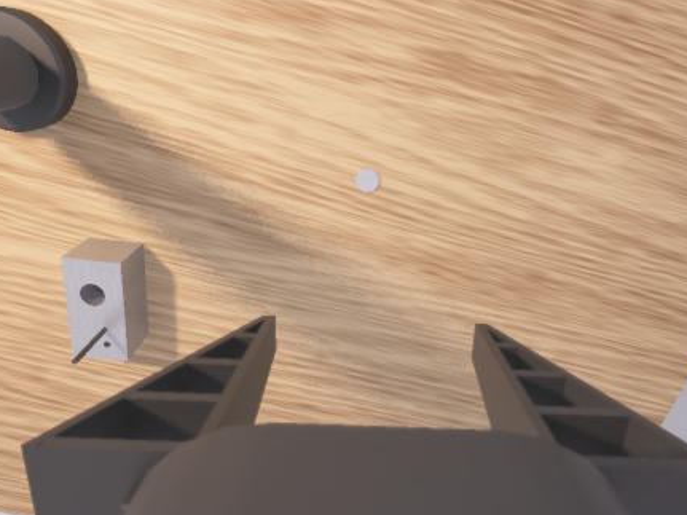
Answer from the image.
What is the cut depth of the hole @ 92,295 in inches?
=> 0.8
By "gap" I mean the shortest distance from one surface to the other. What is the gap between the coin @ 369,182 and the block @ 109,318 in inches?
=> 7.7
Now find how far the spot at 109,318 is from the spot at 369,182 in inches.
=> 9.7
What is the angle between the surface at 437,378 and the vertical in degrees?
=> 90
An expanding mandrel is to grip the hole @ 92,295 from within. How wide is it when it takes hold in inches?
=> 0.8
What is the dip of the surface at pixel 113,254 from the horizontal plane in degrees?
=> 89
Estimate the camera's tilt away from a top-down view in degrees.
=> 23
